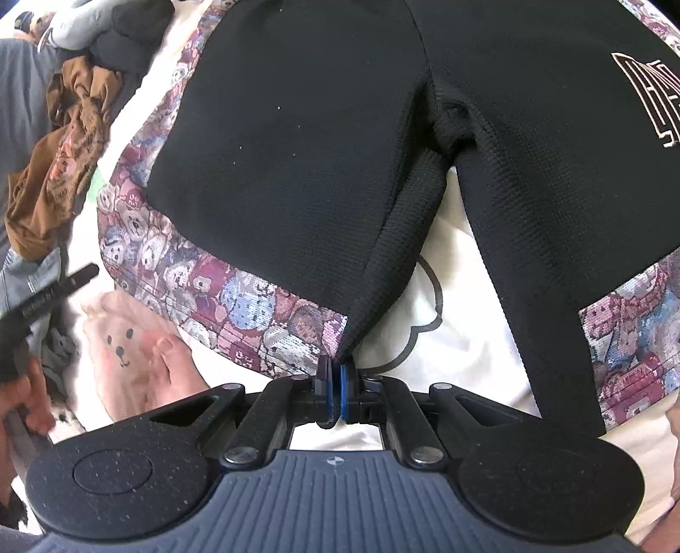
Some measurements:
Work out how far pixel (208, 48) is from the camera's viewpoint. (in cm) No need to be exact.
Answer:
22 cm
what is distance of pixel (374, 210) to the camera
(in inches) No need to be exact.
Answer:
6 in
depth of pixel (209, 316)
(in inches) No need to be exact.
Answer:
7 in
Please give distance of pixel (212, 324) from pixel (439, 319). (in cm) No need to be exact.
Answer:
13 cm
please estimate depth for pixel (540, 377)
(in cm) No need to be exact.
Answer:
11 cm
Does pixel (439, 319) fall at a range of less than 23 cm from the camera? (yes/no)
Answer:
Yes
